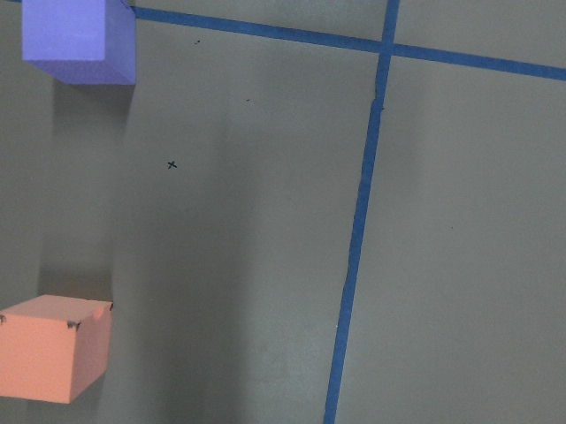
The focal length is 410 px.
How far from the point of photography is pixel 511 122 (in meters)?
0.348

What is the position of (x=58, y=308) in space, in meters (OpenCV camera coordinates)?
(-0.176, 0.077, 0.318)

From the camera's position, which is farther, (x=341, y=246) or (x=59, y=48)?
(x=341, y=246)

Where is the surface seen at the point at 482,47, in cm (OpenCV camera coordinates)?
(16.8, -13.9, 34.6)

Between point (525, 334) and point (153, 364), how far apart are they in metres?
0.322

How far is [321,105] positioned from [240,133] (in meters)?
0.072

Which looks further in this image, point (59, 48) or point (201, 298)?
point (201, 298)

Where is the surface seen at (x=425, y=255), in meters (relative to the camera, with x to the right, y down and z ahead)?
(0.121, 0.039, 0.350)

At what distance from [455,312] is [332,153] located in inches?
6.80

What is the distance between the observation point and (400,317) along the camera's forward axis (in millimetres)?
351

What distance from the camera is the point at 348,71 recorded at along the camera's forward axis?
0.347m

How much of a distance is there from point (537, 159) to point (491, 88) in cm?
7.2

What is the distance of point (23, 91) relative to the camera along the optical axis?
0.348m

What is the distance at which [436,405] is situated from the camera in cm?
35.3

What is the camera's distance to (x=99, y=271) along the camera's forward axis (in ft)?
1.151

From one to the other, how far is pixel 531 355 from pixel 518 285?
6.2cm

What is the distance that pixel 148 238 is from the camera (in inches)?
13.78

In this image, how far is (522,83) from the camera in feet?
1.138

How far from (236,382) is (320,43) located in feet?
0.979

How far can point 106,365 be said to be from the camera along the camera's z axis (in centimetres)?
35.2
